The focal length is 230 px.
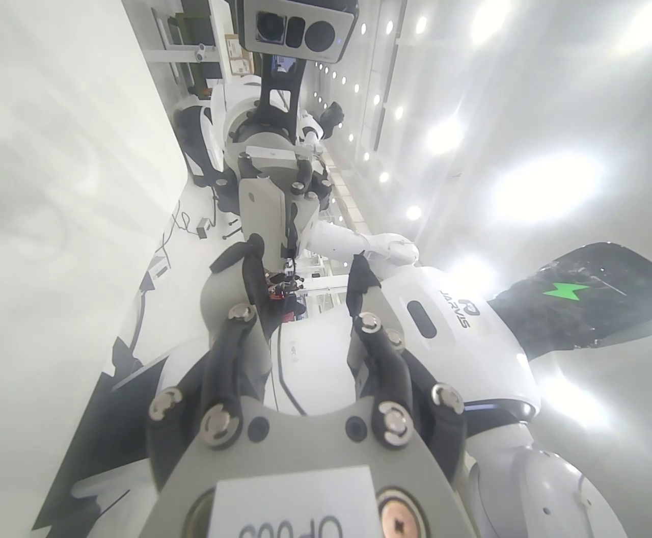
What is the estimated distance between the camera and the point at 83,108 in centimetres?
32.2

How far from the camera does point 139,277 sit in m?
0.406

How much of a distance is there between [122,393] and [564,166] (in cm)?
414.3

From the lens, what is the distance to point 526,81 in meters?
2.760

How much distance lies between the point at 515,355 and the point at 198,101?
311.0 cm

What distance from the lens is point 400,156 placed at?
4819mm

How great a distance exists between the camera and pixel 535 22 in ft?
8.562

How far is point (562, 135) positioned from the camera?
2.549 m

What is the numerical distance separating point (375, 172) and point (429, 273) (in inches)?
228.61

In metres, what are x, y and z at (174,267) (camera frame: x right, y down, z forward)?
(-1.137, 0.004, 1.860)

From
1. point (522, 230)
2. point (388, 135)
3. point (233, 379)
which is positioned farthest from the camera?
point (388, 135)

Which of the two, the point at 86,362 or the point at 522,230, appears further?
the point at 522,230

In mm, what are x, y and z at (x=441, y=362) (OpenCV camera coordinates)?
(186, 138, 329)

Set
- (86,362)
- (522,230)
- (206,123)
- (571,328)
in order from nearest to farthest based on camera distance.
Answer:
1. (86,362)
2. (571,328)
3. (206,123)
4. (522,230)

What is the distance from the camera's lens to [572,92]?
2.424m

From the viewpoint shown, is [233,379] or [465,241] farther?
[465,241]

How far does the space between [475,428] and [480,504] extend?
0.092 metres

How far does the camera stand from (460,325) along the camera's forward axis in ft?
1.137

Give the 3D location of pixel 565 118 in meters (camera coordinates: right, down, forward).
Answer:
(2.779, -1.643, 2.507)

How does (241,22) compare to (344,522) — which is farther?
(241,22)

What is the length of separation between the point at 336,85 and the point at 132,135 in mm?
6988

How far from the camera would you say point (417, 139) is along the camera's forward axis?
14.258 feet
